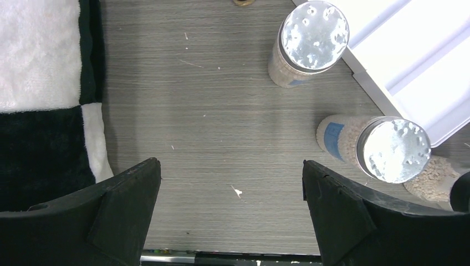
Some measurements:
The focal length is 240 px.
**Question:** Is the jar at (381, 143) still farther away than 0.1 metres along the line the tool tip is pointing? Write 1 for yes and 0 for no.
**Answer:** 0

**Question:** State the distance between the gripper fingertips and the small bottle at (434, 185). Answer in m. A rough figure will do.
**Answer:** 0.33 metres from the fingertips.

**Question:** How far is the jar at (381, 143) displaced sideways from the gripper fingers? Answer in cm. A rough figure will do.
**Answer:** For the jar at (381, 143): 13 centimetres to the right.

